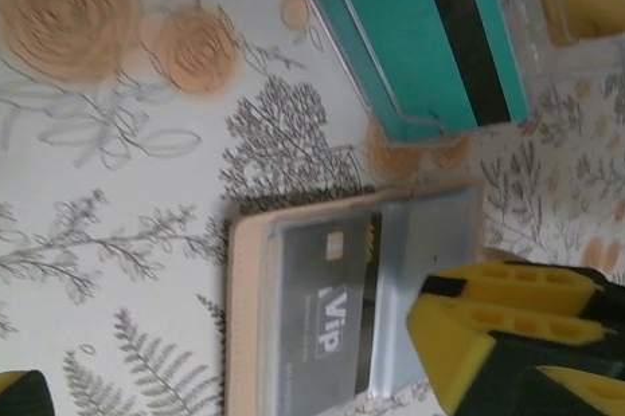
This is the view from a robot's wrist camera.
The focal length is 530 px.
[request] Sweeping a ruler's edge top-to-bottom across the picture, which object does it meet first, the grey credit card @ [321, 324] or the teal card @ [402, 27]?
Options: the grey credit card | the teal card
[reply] the teal card
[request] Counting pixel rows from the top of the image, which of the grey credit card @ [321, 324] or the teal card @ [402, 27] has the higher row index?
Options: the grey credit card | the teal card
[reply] the grey credit card
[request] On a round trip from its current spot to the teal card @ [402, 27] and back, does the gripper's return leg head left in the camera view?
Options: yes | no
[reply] yes
